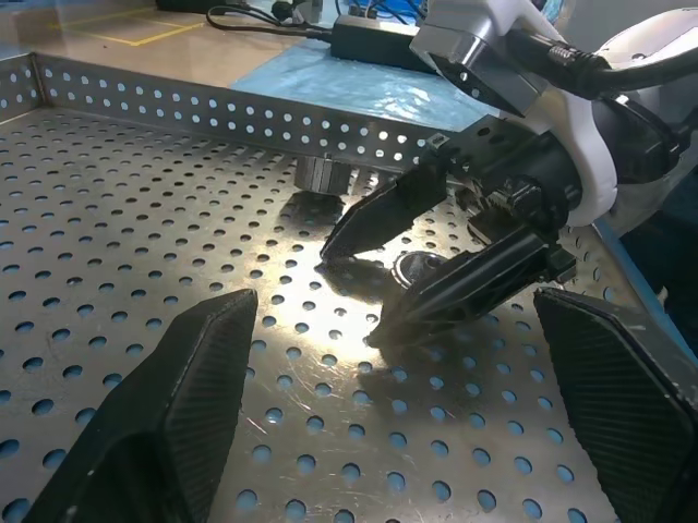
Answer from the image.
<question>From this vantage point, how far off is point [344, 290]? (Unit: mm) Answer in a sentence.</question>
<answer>The depth is 212 mm.</answer>
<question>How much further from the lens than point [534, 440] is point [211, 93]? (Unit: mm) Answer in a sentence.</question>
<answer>Point [211, 93] sits 159 mm further back.</answer>
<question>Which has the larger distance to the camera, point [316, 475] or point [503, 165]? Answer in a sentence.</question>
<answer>That would be point [503, 165].</answer>
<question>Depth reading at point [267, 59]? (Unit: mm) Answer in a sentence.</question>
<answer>I'd estimate 553 mm.</answer>
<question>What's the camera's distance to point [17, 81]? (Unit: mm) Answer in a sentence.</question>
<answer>It's about 306 mm away.</answer>
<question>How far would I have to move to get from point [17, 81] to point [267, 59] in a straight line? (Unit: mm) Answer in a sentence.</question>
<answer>My estimate is 312 mm.</answer>
